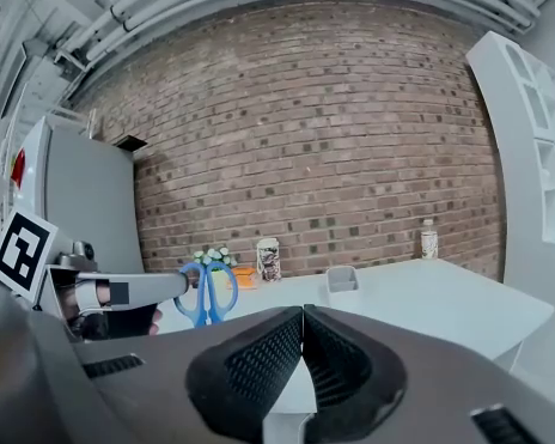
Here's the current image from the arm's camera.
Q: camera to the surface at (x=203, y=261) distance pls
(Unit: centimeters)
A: Looks like 77.4 cm.
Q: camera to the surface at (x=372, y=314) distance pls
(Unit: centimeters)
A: Looks like 40.7 cm.
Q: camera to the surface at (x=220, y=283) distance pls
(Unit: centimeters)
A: Looks like 77.5 cm.
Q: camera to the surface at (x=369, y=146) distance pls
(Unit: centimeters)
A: Looks like 72.0 cm.
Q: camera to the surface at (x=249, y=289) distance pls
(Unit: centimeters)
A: Looks like 72.9 cm.
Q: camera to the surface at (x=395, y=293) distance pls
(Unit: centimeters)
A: Looks like 46.8 cm.
